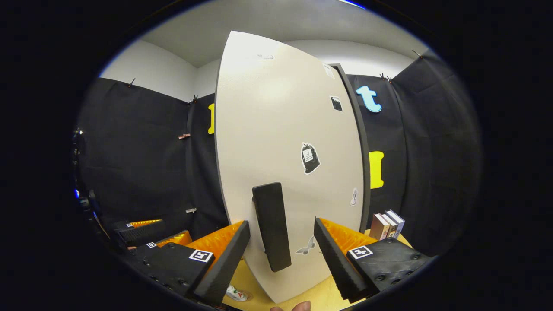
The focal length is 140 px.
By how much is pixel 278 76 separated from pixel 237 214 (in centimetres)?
23.6

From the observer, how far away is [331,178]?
241 millimetres

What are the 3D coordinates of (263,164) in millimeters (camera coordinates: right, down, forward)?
(-17, 7, 164)

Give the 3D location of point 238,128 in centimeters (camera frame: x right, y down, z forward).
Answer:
(-4.4, -4.0, 14.9)

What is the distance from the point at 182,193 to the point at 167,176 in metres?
0.19

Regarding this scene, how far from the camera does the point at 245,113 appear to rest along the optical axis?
0.507 feet

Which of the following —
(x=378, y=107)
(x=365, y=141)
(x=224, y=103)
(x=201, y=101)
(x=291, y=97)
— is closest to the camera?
(x=224, y=103)

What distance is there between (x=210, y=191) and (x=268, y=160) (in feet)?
2.87

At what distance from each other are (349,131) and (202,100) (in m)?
1.15

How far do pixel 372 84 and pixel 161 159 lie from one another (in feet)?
5.92

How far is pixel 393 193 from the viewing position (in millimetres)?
737

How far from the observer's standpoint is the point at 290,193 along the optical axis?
0.603 feet

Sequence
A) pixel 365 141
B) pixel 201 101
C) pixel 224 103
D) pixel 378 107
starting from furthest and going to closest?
pixel 201 101 → pixel 378 107 → pixel 365 141 → pixel 224 103

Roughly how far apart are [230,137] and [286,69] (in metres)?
0.18

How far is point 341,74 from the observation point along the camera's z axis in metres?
0.33

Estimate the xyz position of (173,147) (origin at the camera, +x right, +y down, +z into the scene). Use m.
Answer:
(-0.778, -0.094, 0.815)

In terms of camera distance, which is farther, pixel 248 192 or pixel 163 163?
pixel 163 163

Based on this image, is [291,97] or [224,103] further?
[291,97]

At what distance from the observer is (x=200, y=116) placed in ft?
3.09

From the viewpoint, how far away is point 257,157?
160mm

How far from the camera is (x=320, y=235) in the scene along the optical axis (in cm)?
11.3

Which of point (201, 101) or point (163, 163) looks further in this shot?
point (201, 101)

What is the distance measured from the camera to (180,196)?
0.80 m
